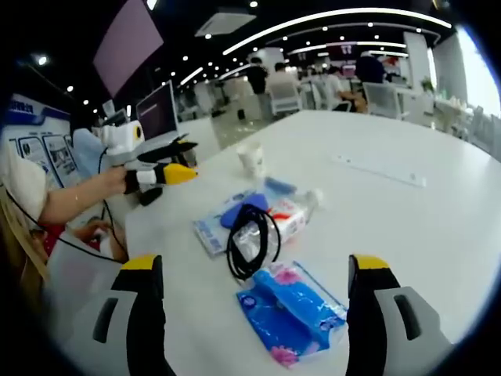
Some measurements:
The distance from the camera to the monitor at (157, 117) comes out to 617 millimeters.
The monitor at (157, 117) lies at a distance from the cup at (249, 152) of about 518 millimeters.
Judging from the image, the cup is about 94 millimeters long.
The cup is roughly 55 millimeters across.
